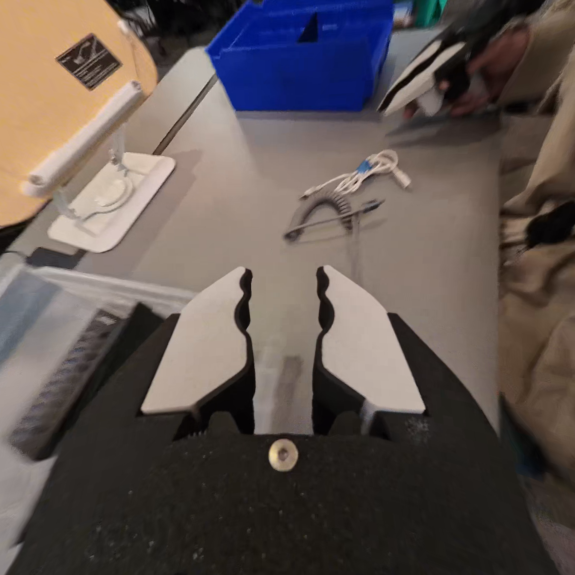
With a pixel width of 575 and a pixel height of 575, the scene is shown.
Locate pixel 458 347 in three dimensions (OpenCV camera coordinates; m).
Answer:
(0.172, 0.061, 0.244)

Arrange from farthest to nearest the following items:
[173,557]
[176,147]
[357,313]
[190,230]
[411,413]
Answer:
[176,147] > [190,230] > [357,313] > [411,413] > [173,557]

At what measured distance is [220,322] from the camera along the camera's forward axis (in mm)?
88

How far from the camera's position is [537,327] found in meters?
0.266

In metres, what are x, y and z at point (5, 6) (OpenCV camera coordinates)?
(-0.310, -0.309, 0.265)

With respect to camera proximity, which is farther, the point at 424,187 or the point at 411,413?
the point at 424,187

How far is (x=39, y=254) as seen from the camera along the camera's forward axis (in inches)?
16.52

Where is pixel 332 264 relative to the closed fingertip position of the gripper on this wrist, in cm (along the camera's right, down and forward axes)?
(6.0, -2.0, 16.7)

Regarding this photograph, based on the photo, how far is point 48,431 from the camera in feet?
0.828

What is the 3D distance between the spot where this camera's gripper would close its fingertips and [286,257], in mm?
187

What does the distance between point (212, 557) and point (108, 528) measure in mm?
18

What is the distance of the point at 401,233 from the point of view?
12.26 inches

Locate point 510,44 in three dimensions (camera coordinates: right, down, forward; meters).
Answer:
(0.272, -0.297, 0.295)

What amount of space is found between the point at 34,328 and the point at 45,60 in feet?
1.134

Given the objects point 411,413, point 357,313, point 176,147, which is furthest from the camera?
point 176,147

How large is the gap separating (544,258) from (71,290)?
21.39 inches

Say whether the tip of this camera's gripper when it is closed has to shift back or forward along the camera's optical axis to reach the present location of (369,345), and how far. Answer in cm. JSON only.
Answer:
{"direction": "back", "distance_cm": 6.4}

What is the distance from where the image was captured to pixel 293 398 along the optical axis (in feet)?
0.824

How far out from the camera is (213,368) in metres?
0.071

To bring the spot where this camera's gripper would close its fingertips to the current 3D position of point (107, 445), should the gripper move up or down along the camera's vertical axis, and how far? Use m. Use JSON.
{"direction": "down", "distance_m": 0.045}

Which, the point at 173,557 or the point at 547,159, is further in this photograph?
the point at 547,159

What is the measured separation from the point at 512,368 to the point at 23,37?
0.667m

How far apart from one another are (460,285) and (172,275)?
1.210 feet

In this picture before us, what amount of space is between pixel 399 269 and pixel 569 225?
0.170 m

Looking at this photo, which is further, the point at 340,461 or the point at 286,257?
the point at 286,257

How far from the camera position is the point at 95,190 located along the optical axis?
0.463 meters

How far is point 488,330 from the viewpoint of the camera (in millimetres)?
245
